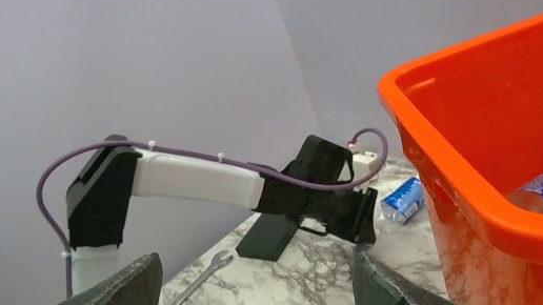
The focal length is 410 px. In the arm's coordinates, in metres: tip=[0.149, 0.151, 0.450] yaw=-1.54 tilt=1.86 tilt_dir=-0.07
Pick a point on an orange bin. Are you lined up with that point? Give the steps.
Orange bin: at (482, 109)
Spot straight below the gripper: below the picture
Offset right in the picture: about 0.201 m
Offset up in the picture: about 0.311 m
Picture right, in the arm's axes = (cos(yaw), sin(yaw)) = (cos(-1.54), sin(-1.54)) = (0.031, -1.000)
Picture up, in the arm's axes = (-sin(yaw), cos(yaw)) = (1.000, 0.031)
Move = offset right * picture right + offset up * picture up = 0.201 * (0.031, -1.000) + 0.311 * (1.000, 0.031) = (0.317, -0.191) m
Goal = tip + move = (0.149, 0.151) + (0.317, -0.191) = (0.466, -0.040) m
Distance to move = sqrt(0.317^2 + (-0.191)^2) = 0.370 m
Lined up (within 0.02 m)? 0.370 >= 0.02, so no
